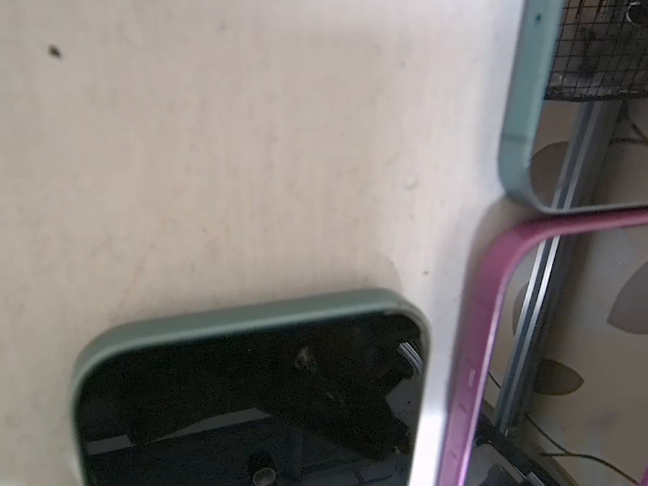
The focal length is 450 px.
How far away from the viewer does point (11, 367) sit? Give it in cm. 7.2 centimetres.
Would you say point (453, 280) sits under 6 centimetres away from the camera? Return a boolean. False
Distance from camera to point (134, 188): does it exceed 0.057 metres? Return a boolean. True
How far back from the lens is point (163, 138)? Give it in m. Around 0.073 metres.
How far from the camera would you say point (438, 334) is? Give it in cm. Point (438, 334) sits about 11.1 centimetres away.
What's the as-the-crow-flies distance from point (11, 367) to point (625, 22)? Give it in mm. roughly 129 millimetres
